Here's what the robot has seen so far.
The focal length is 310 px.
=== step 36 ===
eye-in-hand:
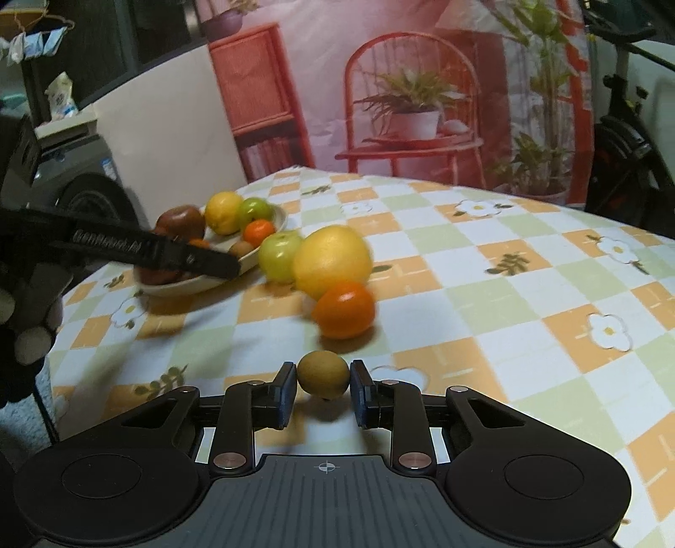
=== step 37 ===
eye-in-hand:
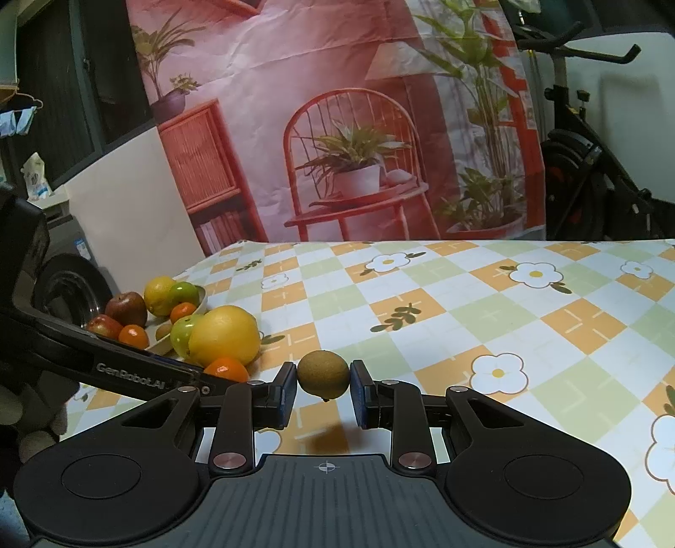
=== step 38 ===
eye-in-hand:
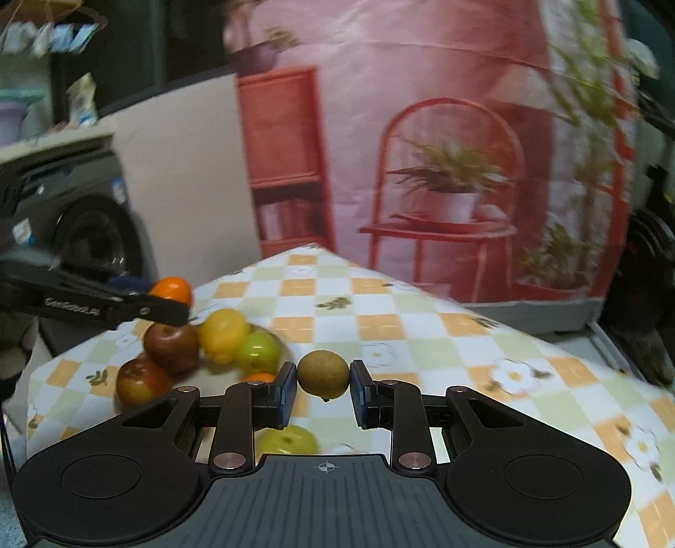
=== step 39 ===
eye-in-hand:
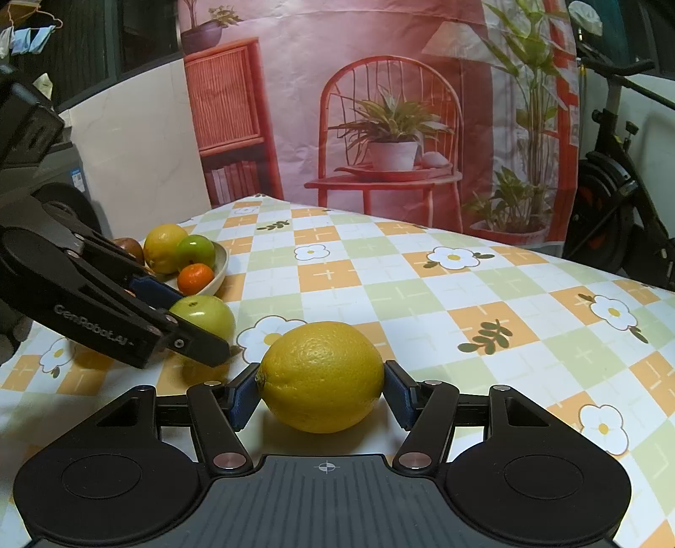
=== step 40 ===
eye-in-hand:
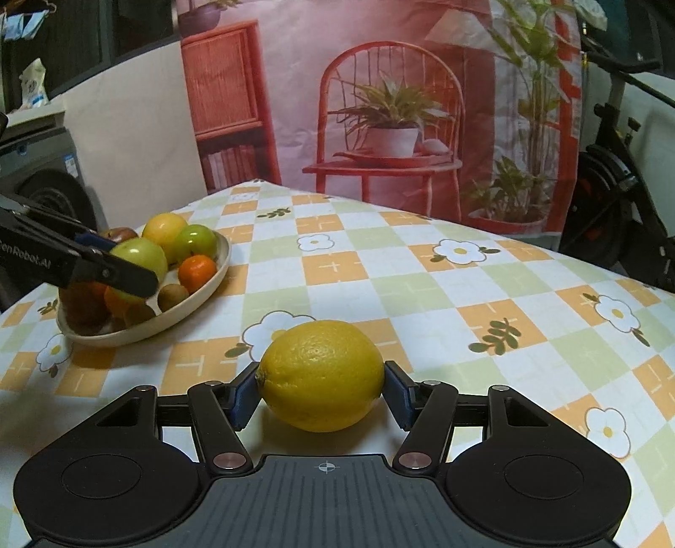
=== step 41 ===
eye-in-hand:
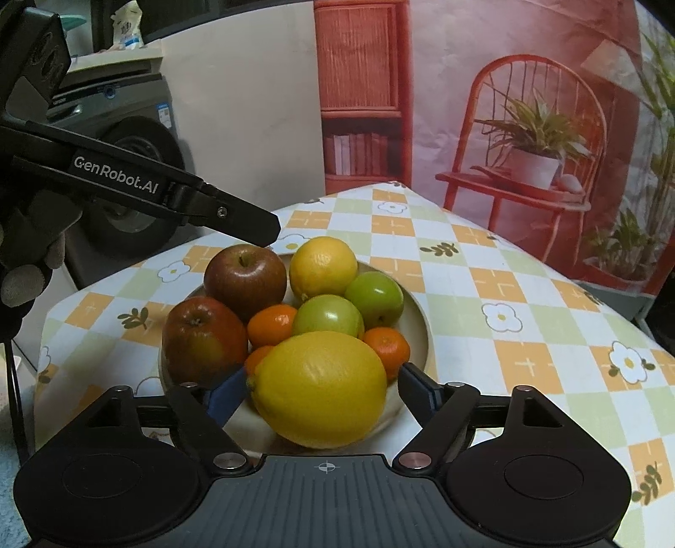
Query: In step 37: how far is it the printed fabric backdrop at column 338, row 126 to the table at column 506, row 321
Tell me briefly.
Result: Best guess: 0.798 meters.
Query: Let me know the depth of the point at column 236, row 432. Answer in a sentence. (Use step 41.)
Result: The camera is 0.170 meters from the point at column 236, row 432.
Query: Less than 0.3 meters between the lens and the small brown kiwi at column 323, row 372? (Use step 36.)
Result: Yep
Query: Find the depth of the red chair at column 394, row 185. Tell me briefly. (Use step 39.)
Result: Close to 0.838 meters.
